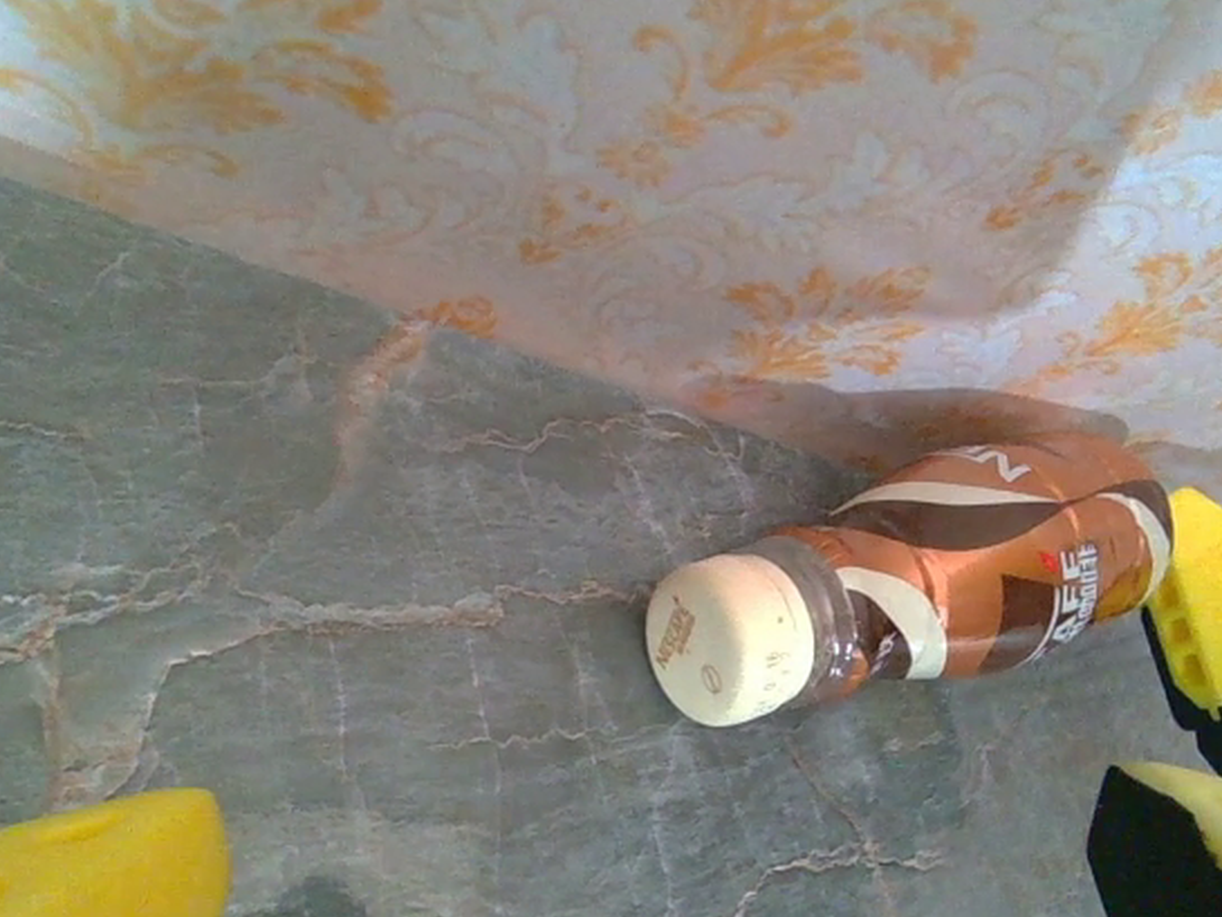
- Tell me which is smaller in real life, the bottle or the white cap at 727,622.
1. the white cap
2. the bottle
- 1.
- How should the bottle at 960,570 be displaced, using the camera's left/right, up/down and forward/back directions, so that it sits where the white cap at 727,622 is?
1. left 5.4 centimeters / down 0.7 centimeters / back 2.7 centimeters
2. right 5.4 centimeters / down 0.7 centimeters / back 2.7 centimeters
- 1.
